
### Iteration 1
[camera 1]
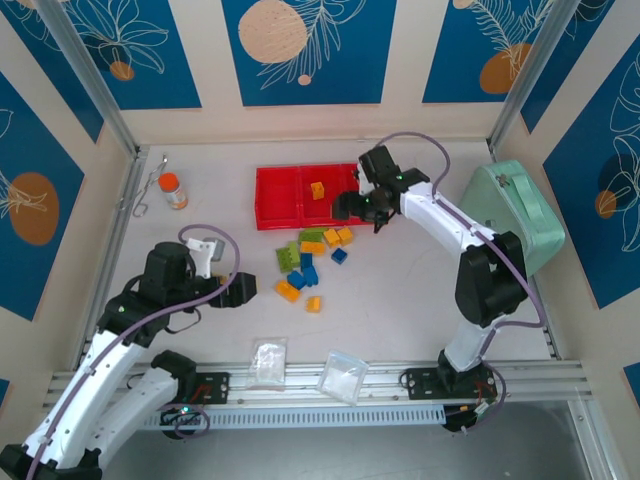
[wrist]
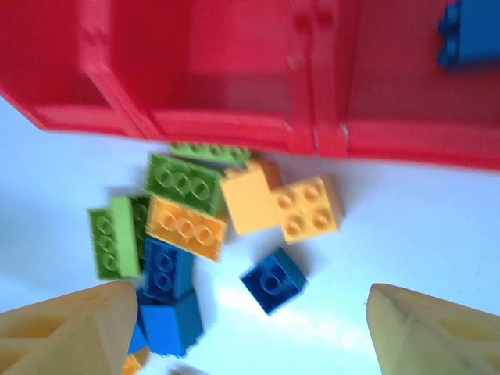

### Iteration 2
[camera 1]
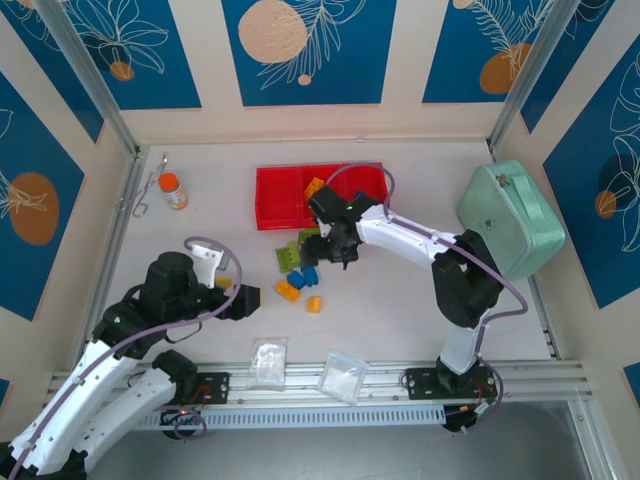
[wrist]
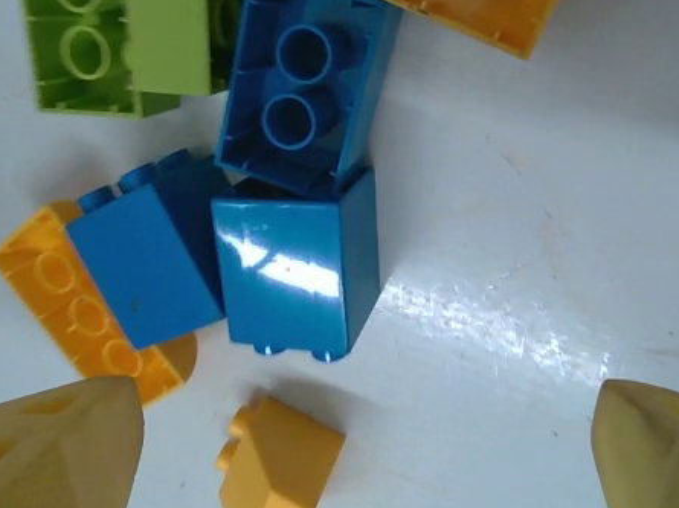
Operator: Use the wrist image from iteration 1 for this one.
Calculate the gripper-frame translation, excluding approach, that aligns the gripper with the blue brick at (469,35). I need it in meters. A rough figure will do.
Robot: 0.11 m right; 0.07 m up
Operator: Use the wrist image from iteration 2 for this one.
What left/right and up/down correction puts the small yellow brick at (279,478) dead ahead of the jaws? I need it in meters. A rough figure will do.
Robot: 0.02 m left; 0.07 m down
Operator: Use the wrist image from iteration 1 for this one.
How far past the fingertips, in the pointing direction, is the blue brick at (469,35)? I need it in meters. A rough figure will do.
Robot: 0.10 m
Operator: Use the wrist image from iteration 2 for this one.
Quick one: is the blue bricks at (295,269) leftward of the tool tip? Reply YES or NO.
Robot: YES
